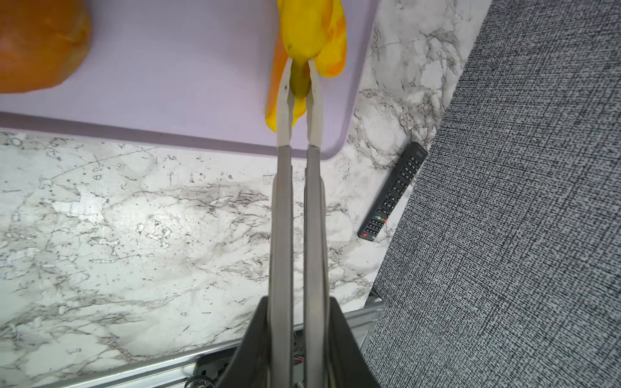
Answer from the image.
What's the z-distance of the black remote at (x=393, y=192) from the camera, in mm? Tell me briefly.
The camera is separated from the black remote at (x=393, y=192) by 368mm.
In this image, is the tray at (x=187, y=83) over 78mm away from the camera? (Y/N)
Y
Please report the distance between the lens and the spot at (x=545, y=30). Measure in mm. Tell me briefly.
Looking through the camera, the spot at (x=545, y=30) is about 352mm away.
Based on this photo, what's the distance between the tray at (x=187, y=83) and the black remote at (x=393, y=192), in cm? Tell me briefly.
Measured point to point, the tray at (x=187, y=83) and the black remote at (x=393, y=192) are 32.5cm apart.
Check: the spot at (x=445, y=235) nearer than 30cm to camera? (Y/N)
N
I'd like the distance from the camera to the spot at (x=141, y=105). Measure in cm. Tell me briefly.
The spot at (x=141, y=105) lies at roughly 18.1cm from the camera.
